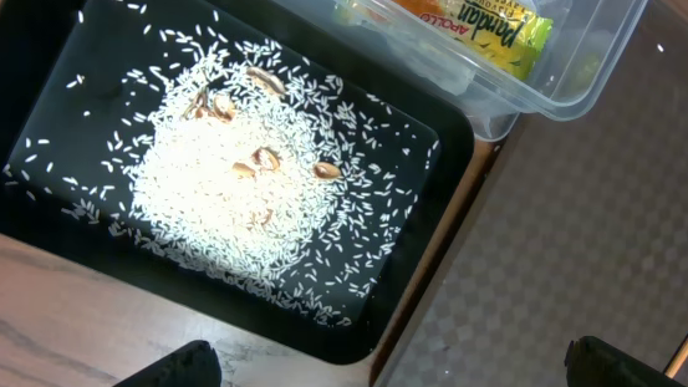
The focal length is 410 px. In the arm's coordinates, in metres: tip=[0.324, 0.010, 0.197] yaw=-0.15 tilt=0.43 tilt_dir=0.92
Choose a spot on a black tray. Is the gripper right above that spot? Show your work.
Black tray: pixel (36, 16)
Spot straight below the gripper: (327, 241)
Offset right in the image ~ -0.167 m
Offset up in the image ~ 0.137 m
Image right, in the arm's axes = (cos(yaw), sin(yaw)) = (cos(-0.15), sin(-0.15)) = (0.989, -0.149)
Image up, in the arm's axes = (-sin(yaw), cos(yaw)) = (0.149, 0.989)
Move = offset right * image right + offset up * image up = -0.167 * (0.989, -0.149) + 0.137 * (0.149, 0.989) = (-0.145, 0.160) m
Target = tip + move = (0.324, 0.010) + (-0.145, 0.160) = (0.179, 0.170) m
Distance to move = sqrt((-0.145)**2 + 0.160**2) = 0.216 m
Lined up (within 0.02 m)? 0.216 >= 0.02, so no
